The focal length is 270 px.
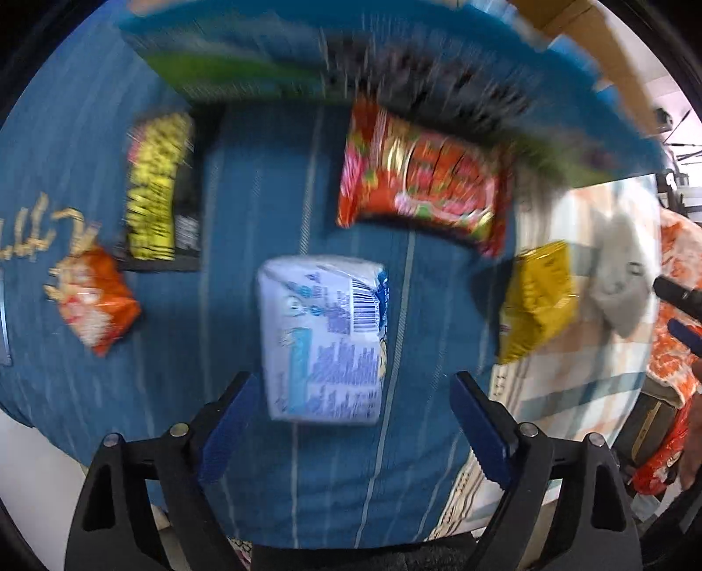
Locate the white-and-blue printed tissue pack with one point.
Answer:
[323, 338]

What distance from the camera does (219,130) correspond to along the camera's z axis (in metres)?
0.159

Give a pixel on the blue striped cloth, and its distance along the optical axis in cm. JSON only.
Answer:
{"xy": [246, 185], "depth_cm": 17.1}

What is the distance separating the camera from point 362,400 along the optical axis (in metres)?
0.158

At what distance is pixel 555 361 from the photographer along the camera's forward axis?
0.702 feet

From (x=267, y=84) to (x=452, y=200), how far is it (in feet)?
0.486

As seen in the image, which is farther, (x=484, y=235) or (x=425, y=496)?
(x=425, y=496)

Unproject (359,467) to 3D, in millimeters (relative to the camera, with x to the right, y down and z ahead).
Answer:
(7, 154, 211)

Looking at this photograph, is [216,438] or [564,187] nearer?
[216,438]

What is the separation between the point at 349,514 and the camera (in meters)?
0.219

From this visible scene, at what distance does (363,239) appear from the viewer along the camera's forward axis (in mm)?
183

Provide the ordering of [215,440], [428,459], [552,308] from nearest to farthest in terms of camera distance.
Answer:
1. [215,440]
2. [552,308]
3. [428,459]

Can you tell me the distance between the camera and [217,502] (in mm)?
205

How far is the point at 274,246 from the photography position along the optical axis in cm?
18.0

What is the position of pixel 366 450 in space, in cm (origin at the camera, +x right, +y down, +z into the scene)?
(1.2, 13.3, 20.9)

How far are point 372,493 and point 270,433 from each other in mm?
122

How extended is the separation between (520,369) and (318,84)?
281 mm

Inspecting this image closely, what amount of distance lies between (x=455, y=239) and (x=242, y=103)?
0.196 m

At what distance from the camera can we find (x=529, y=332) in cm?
17.7
